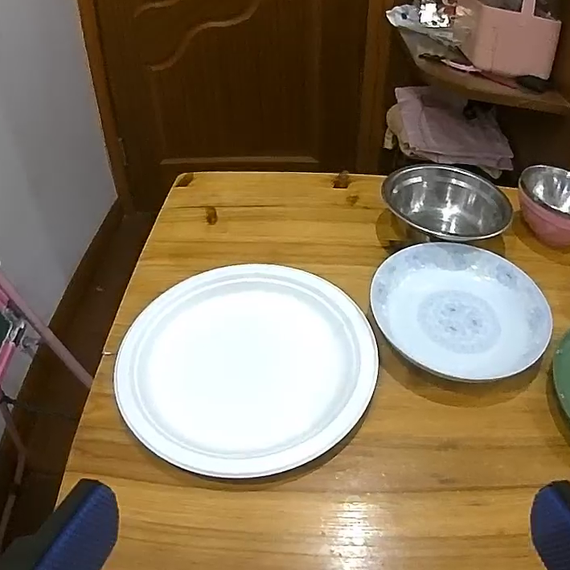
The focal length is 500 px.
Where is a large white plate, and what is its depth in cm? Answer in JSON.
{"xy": [248, 367], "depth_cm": 43.5}
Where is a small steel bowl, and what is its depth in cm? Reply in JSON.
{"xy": [449, 204], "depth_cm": 57.1}
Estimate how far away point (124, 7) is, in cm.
113.8
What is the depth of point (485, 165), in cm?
113.2
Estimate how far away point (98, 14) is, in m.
1.144
